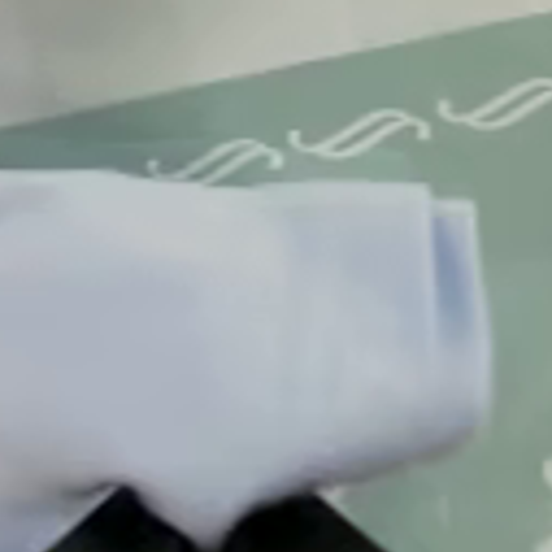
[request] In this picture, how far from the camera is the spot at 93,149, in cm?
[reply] About 25.5 centimetres
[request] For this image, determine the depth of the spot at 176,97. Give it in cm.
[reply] About 25.2 centimetres
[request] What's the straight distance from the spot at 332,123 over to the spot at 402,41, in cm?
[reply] About 2.6 centimetres
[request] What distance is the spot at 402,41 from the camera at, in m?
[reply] About 0.247 metres
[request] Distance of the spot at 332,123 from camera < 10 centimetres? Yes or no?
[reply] No
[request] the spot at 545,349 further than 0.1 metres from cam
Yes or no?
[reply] Yes
